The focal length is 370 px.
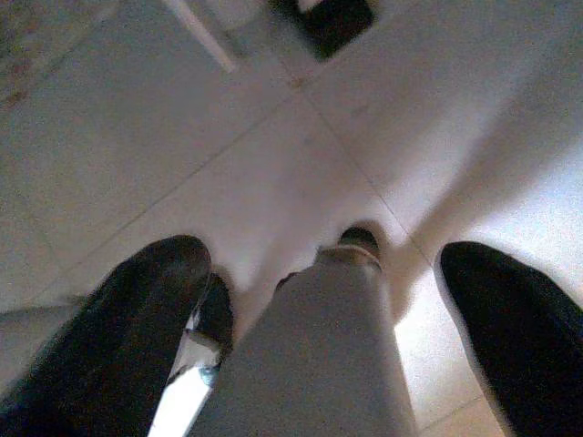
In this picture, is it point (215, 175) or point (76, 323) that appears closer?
point (76, 323)

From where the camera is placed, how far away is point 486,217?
1.850 ft

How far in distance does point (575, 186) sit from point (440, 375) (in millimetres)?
350

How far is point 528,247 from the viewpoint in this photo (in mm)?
554

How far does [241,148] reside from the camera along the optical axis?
64.3 centimetres

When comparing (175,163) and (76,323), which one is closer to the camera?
(76,323)

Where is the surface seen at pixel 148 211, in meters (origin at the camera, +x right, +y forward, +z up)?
(-0.265, 0.685, 0.005)

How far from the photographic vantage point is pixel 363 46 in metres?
0.603

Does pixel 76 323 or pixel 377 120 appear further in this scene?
pixel 377 120

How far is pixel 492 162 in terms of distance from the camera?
56.4 cm

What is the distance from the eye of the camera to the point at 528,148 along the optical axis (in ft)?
1.817

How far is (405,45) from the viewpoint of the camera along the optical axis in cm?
58.4

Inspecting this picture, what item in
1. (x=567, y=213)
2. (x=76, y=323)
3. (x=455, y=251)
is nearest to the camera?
(x=76, y=323)

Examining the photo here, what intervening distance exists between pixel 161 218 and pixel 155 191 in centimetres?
5.0

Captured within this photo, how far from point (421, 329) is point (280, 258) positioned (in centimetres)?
25.6

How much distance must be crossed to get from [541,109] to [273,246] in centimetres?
46.5

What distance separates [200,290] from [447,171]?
0.553 meters

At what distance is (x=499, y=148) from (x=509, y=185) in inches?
2.27

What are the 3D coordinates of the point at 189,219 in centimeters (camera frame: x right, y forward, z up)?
(-18.6, 66.8, -1.0)

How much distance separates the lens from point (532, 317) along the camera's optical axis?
6.9 centimetres

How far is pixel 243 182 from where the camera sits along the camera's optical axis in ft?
2.112

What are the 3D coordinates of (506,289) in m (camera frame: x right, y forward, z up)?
(0.045, 0.077, -0.016)

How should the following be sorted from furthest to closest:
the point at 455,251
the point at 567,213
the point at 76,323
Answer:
1. the point at 567,213
2. the point at 455,251
3. the point at 76,323
